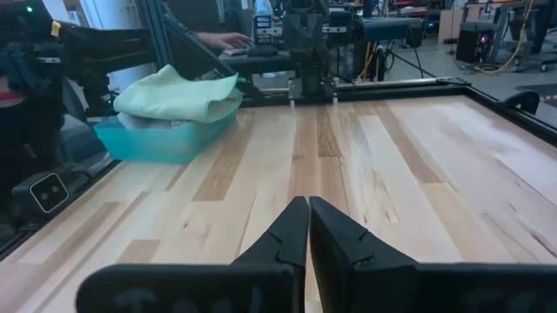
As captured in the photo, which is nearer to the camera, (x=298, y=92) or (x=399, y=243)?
(x=399, y=243)

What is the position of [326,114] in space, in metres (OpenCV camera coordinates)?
(0.108, -0.102, 0.649)

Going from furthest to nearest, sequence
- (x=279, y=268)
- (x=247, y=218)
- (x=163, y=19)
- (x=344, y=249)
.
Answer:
(x=163, y=19)
(x=247, y=218)
(x=344, y=249)
(x=279, y=268)

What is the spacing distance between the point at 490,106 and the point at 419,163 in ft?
0.988

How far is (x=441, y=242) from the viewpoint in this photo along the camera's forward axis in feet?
0.932

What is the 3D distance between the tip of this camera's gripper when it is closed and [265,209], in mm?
256

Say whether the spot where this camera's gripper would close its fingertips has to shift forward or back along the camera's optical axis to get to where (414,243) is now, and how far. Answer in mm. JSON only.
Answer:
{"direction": "forward", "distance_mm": 177}

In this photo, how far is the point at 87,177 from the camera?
0.465 metres

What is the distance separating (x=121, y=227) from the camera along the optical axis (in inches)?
13.87

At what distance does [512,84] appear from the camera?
3395 millimetres

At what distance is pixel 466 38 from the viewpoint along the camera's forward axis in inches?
164.29

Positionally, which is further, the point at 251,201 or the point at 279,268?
the point at 251,201

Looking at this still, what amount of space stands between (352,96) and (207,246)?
54.2cm

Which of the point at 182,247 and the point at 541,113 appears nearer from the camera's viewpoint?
the point at 182,247

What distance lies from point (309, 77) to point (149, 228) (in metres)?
0.512

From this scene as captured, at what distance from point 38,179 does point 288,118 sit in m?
0.451

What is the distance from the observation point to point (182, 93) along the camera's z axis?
546mm

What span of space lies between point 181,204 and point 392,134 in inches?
15.11

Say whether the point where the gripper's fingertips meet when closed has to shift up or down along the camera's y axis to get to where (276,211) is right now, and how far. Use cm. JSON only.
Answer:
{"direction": "down", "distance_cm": 4.8}

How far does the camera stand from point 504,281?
0.115 feet

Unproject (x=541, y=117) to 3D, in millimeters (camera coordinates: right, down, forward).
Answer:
(452, -71, 482)

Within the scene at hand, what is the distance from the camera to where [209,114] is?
1.604ft

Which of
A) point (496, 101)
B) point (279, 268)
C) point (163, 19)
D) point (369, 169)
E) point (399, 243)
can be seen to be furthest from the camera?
point (163, 19)

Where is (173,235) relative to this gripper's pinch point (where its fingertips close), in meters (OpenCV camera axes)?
(-0.136, 0.072, 0.223)

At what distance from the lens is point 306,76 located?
27.59 inches

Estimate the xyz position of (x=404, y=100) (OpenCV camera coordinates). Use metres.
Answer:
(0.303, -0.142, 0.685)

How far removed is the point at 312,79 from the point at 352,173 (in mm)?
360
